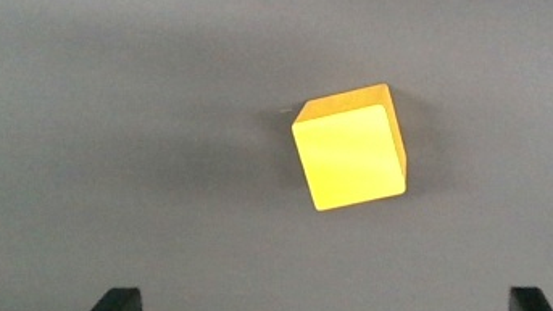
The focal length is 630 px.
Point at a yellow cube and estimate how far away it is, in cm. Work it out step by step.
Location: (347, 131)
Opposite edges: (300, 159), (401, 136)
Span in pixels = sqrt((401 - 300)**2 + (159 - 136)**2) = 104 px
Actual span ~ 5.3 cm
Distance from the camera = focal length * actual span / span in pixels = 630 * 5.3 / 104 = 32.1 cm
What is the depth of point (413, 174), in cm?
37.3
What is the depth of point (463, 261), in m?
0.383
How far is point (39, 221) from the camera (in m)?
0.396
